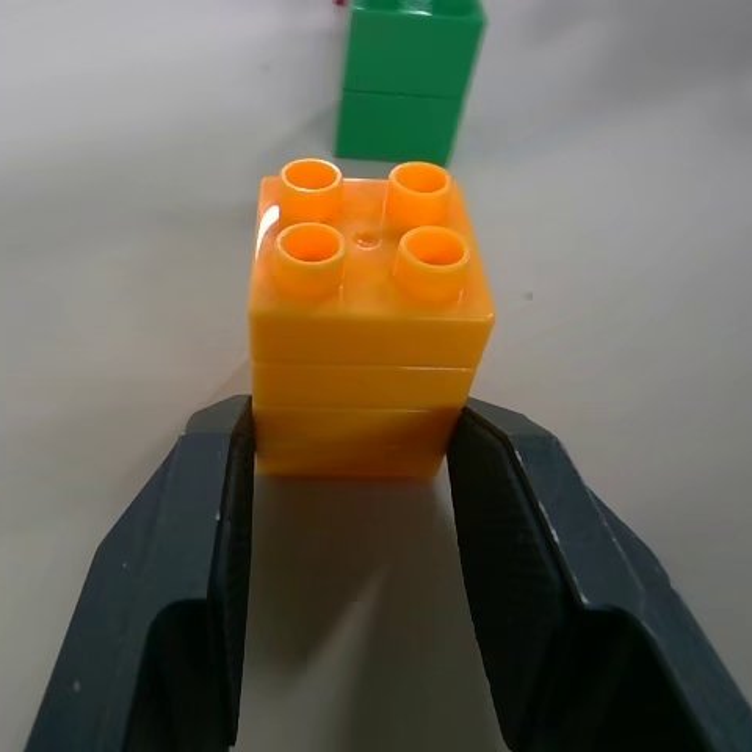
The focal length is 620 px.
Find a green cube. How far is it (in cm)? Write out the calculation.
Pixel: (409, 77)
Endpoints: (349, 41), (477, 50)
Apparent size = √((477 − 349)² + (50 − 41)²) = 128 px
True size ≈ 3.1 cm
Distance from the camera = focal length × true size / apparent size = 620 × 3.1 / 128 = 15.0 cm
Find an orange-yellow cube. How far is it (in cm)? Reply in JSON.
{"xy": [370, 312], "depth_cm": 8.2}
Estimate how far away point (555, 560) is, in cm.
6.3
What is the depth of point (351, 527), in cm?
9.5
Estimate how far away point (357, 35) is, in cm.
14.5
